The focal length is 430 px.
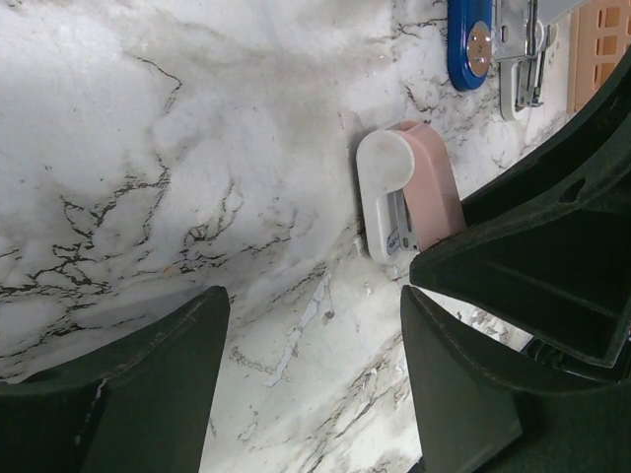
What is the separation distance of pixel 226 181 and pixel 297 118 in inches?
1.54

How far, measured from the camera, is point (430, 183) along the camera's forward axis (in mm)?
166

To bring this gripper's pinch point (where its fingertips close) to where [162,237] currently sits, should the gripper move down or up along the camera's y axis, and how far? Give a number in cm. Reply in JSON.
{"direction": "up", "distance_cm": 2.0}

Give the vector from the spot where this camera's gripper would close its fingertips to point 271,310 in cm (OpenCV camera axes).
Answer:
(-1.7, 0.9, 2.4)

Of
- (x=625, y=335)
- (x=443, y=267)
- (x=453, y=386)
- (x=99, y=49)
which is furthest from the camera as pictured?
(x=443, y=267)

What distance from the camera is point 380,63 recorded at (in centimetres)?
19.1

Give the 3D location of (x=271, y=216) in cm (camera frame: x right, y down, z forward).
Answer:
(-1.7, -0.8, 16.4)

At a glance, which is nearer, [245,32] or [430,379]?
[430,379]

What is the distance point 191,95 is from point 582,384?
12.5 cm

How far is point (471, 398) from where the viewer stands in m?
0.072

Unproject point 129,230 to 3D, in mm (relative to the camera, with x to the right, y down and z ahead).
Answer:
(-55, -2, 128)

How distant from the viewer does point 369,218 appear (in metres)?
0.191

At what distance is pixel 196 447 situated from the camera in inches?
4.45

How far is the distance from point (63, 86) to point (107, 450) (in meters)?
0.089

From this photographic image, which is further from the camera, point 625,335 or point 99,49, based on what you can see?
point 625,335

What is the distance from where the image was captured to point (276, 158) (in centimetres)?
16.1

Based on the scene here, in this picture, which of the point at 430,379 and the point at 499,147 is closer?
the point at 430,379

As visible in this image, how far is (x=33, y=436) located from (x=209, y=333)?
0.235 ft

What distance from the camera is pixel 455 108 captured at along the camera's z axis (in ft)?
0.792

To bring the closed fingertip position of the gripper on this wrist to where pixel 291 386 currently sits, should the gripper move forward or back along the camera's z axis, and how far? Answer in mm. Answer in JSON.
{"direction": "forward", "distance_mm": 40}

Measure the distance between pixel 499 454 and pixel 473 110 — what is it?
0.772 ft

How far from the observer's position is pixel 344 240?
19.6 cm

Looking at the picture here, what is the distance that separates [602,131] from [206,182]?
0.459 feet

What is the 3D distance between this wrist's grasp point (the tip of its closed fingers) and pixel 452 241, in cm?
6.1

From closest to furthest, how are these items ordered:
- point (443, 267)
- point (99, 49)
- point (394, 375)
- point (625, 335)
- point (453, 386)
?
point (453, 386)
point (99, 49)
point (625, 335)
point (443, 267)
point (394, 375)

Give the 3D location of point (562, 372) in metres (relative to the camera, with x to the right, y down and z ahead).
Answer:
(0.046, 0.025, 0.076)

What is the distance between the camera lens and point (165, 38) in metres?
0.125
